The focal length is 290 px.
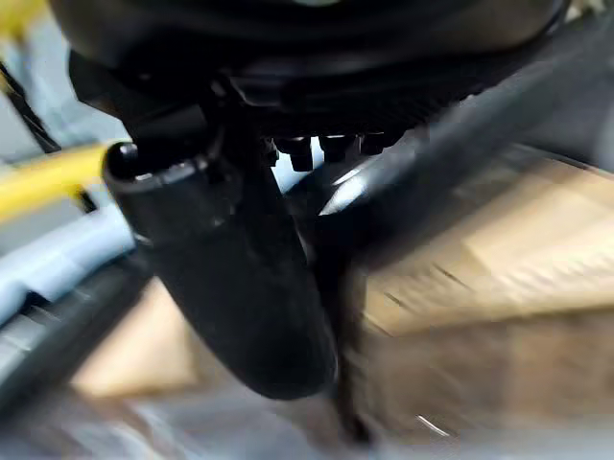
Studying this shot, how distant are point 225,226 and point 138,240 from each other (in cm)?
2.1

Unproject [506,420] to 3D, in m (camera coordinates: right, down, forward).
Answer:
(0.093, 0.085, 0.134)

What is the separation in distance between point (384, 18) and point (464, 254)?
0.13 metres

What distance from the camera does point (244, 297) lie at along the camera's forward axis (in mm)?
76

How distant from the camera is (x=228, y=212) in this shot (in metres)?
0.06

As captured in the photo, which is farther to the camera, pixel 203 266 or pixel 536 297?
pixel 536 297

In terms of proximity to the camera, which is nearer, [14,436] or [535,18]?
[535,18]

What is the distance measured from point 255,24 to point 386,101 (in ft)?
0.10

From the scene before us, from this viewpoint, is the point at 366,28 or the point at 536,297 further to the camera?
the point at 536,297

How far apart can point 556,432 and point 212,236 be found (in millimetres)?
174

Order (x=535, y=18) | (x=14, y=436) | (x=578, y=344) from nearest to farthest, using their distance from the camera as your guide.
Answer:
1. (x=535, y=18)
2. (x=578, y=344)
3. (x=14, y=436)

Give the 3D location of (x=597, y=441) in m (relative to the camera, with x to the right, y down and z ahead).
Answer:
(0.129, 0.091, 0.124)

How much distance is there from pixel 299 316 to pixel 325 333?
0.044ft

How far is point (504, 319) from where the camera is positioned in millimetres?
119

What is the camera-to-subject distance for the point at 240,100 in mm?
60

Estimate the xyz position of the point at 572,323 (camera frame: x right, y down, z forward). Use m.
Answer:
(0.104, 0.033, 0.112)

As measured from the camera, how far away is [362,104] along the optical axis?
63 millimetres

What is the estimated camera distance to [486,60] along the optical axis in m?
0.05

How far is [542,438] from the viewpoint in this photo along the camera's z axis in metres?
0.13

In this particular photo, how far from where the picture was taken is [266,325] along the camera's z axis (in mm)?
82

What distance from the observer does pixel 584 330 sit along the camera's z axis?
4.41 inches

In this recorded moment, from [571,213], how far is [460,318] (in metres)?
0.08

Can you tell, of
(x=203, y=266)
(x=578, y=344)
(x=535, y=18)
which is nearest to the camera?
(x=535, y=18)
